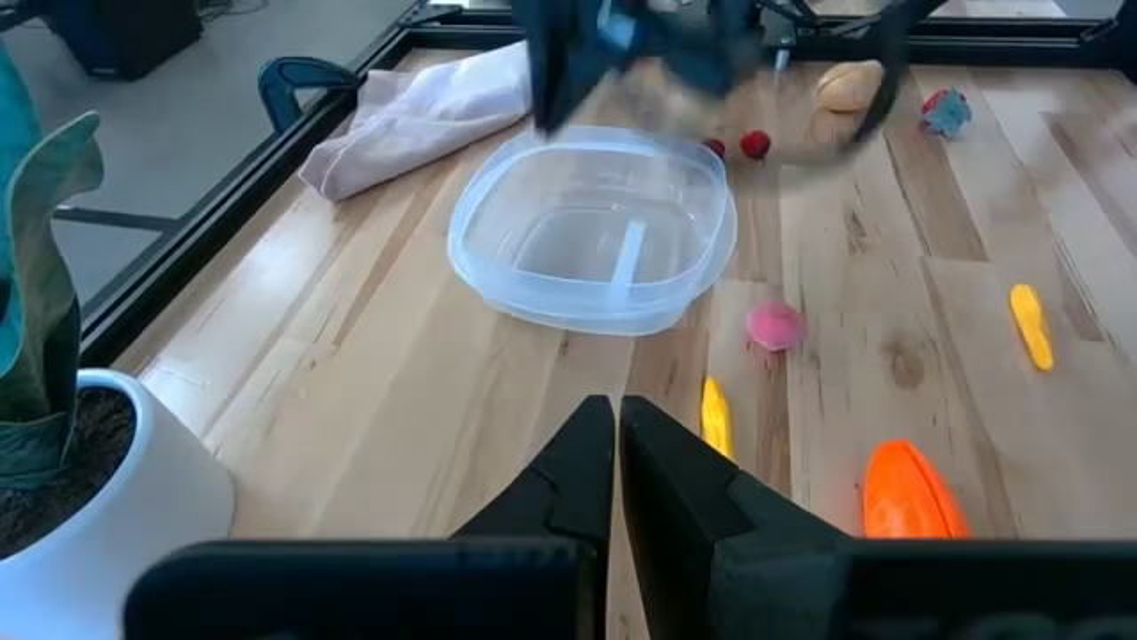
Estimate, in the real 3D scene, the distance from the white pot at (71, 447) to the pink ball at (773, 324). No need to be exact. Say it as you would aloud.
Thirty-four centimetres.

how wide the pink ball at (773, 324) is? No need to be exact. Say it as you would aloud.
Three centimetres.

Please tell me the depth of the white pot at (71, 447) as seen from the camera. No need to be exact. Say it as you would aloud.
Twenty-two centimetres.

